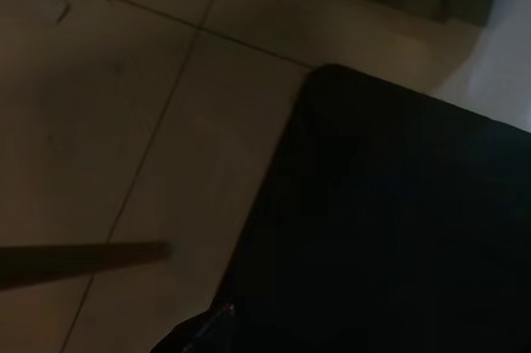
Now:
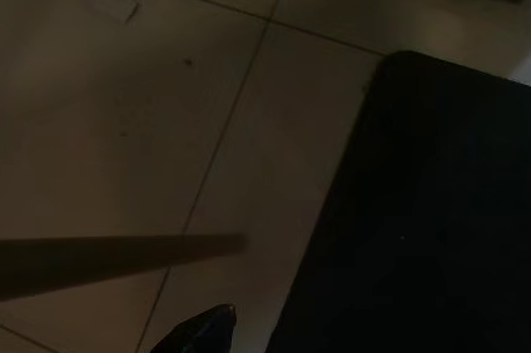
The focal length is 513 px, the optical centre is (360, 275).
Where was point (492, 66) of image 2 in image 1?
[417, 83]
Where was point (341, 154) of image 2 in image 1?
[268, 165]
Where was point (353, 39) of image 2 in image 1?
[283, 50]
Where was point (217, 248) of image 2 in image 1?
[137, 257]
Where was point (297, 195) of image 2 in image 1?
[223, 205]
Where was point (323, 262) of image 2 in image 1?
[247, 272]
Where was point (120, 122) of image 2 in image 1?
[49, 124]
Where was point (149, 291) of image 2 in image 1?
[72, 298]
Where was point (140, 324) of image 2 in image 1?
[62, 332]
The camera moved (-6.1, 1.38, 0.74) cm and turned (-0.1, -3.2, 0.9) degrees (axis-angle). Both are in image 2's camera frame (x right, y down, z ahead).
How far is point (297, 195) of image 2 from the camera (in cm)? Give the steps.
Match in image 1: (223, 205)
Lens distortion: small
Without the rotation = (223, 205) rotated by (0.1, 3.2, -0.9) degrees = (252, 207)
Parallax in x = 252 - 297 = -45 px
Pixels from centre = 252 - 360 = -108 px
Depth = (focal length × move right - pixels from centre × move ahead) / parallax = (513 × (-6.1) - (-108) × 0.74) / (-45) = (-3129.3 - (-79.92)) / (-45) = -3049.38 / (-45) = 67.8 cm
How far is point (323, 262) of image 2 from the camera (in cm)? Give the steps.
Match in image 1: (247, 272)
Lens distortion: small
Without the rotation = (247, 272) rotated by (0.1, 3.2, -0.9) degrees = (277, 273)
Parallax in x = 277 - 323 = -46 px
Pixels from centre = 277 - 360 = -83 px
Depth = (focal length × move right - pixels from centre × move ahead) / parallax = (513 × (-6.1) - (-83) × 0.74) / (-46) = (-3129.3 - (-61.42)) / (-46) = -3067.88 / (-46) = 66.7 cm
